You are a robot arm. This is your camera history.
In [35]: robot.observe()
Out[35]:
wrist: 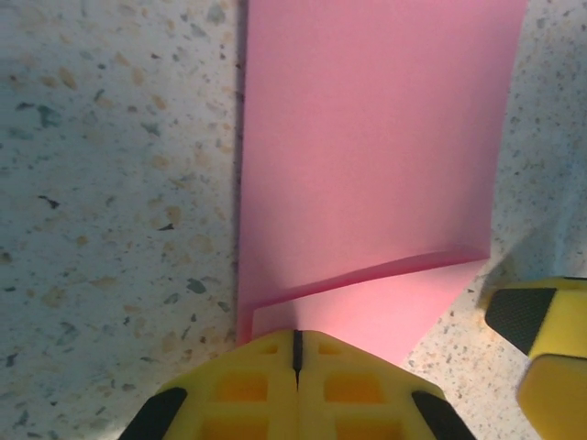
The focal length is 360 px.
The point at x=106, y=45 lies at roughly 0.063 meters from the camera.
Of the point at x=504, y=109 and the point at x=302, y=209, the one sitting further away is the point at x=504, y=109.
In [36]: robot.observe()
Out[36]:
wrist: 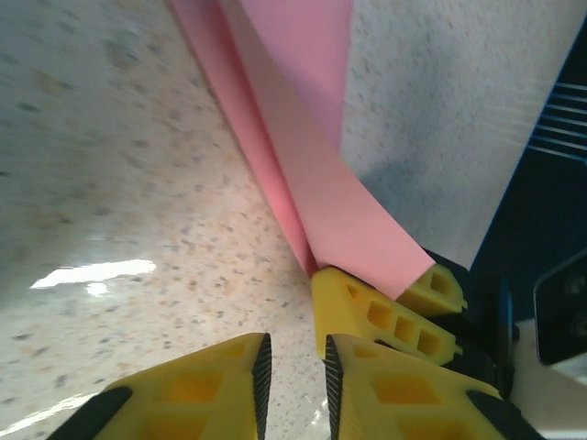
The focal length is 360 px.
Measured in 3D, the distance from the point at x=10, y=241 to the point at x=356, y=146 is 0.144 meters.
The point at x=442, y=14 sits 0.193 meters from the camera.
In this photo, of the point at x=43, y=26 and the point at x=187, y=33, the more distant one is the point at x=187, y=33.
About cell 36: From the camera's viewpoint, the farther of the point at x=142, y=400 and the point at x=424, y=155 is the point at x=424, y=155.
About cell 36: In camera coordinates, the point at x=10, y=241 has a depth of 0.081 meters.
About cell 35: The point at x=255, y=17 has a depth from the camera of 0.074 meters.
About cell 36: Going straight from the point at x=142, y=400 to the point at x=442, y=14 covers 0.222 meters.
